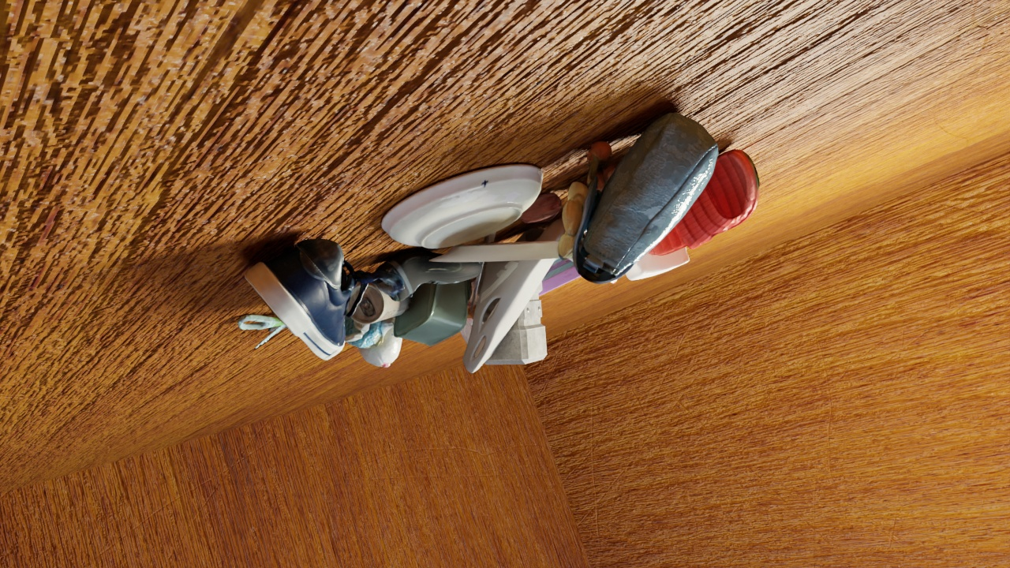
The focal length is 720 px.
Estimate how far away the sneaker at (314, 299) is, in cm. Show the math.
Opposite edges: (283, 252), (355, 340)
Actual span parallel to the image plane: about 13.1 cm
Span in the image = sqrt((355 - 283)^2 + (340 - 252)^2) = 114 px
Distance from the camera = focal length * actual span / span in the image = 720 * 13.1 / 114 = 82.7 cm
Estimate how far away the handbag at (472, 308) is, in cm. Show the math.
Opposite edges: (479, 275), (465, 341)
Actual span parallel to the image plane: about 12.2 cm
Span in the image = sqrt((479 - 465)^2 + (341 - 275)^2) = 67 px
Distance from the camera = focal length * actual span / span in the image = 720 * 12.2 / 67 = 131.1 cm
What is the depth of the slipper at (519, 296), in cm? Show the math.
Opposite edges: (552, 223), (533, 362)
Actual span parallel to the image plane: about 20.3 cm
Span in the image = sqrt((552 - 533)^2 + (362 - 223)^2) = 140 px
Distance from the camera = focal length * actual span / span in the image = 720 * 20.3 / 140 = 104.4 cm
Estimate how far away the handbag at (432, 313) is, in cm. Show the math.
Opposite edges: (394, 319), (466, 319)
Actual span parallel to the image plane: about 10.6 cm
Span in the image = 466 - 394 = 72 px
Distance from the camera = focal length * actual span / span in the image = 720 * 10.6 / 72 = 106.0 cm
